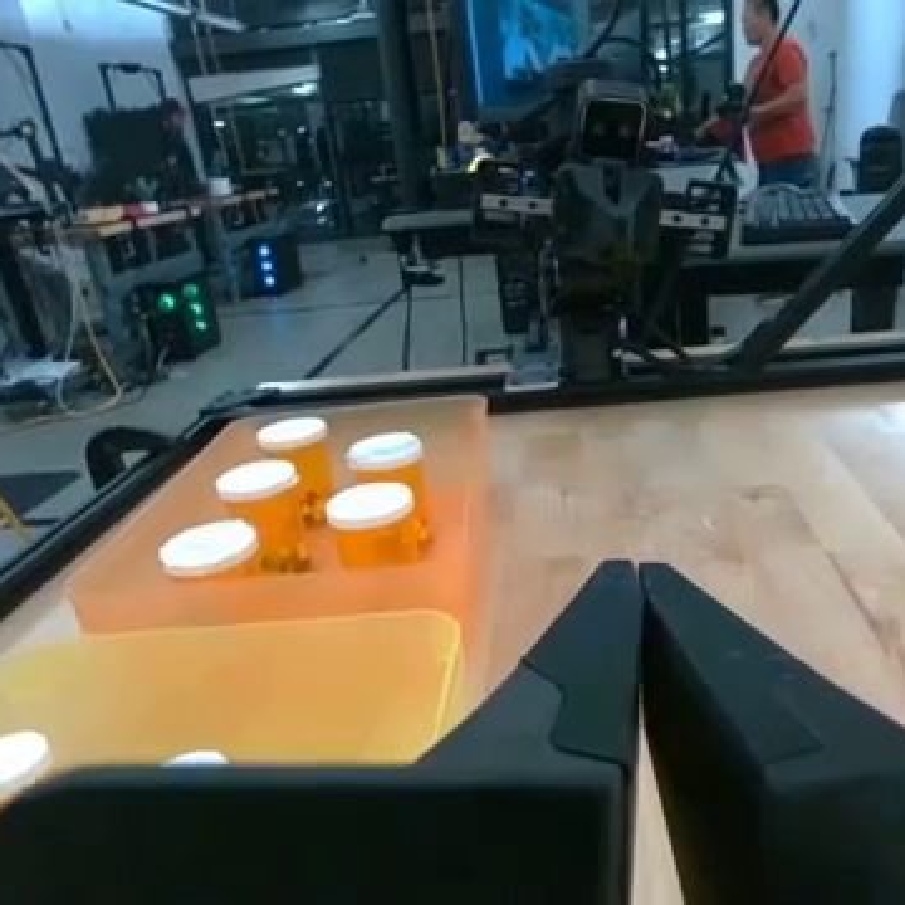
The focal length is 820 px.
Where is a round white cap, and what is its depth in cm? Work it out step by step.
Pixel: (365, 506)
Endpoints: (328, 513), (410, 499)
Apparent size = √((410 − 328)² + (513 − 499)²) = 83 px
Actual size ≈ 4.2 cm
Depth = focal length × actual size ÷ apparent size = 820 × 4.2 ÷ 83 = 41.5 cm
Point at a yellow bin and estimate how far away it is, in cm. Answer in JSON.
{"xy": [320, 690], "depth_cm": 33.6}
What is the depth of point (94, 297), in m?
3.993
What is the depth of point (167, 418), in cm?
362.3
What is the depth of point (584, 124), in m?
0.566
